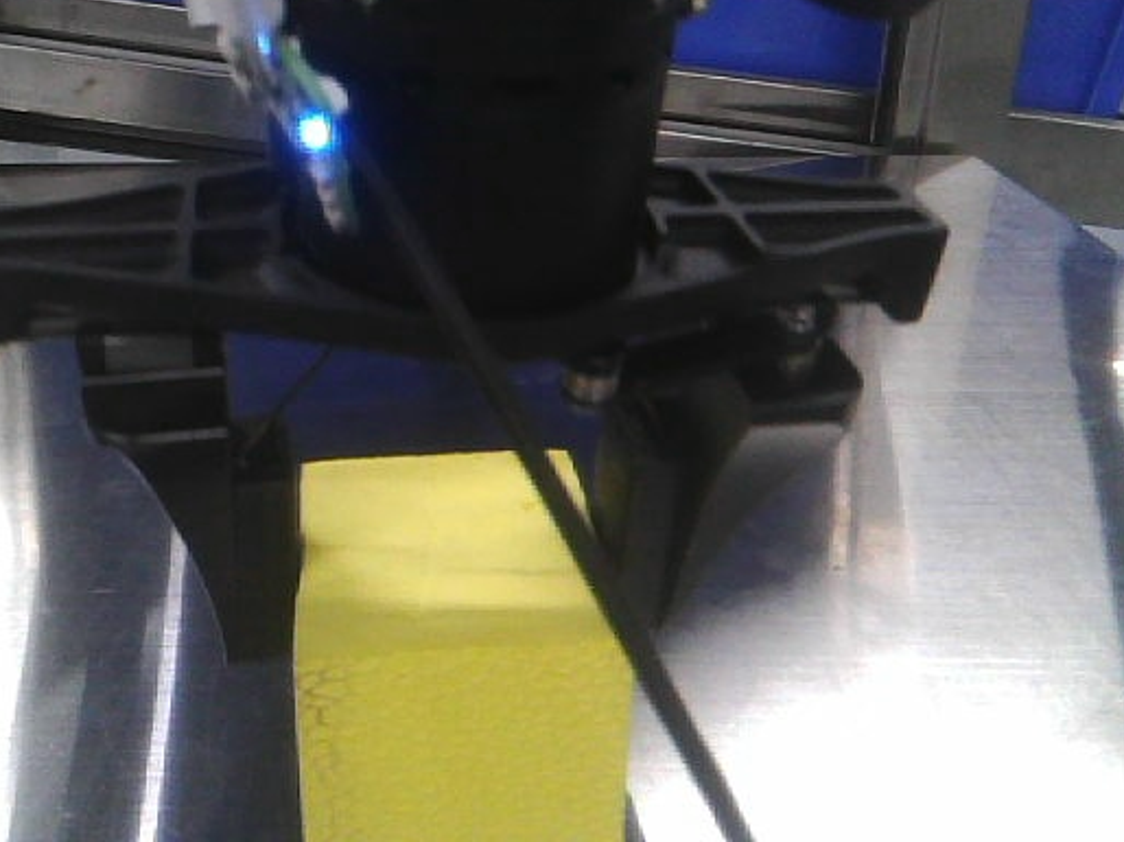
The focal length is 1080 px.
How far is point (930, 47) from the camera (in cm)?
63.1
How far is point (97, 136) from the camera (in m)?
0.739
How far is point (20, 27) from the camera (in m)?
0.682
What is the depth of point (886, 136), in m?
0.669
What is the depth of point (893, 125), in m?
0.659
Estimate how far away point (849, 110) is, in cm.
70.3
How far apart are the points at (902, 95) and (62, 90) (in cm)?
51.2
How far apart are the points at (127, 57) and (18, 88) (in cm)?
6.9
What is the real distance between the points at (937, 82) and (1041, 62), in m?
0.139
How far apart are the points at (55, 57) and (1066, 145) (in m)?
0.649
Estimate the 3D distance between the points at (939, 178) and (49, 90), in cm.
54.5
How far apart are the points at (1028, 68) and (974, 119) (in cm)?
11.6
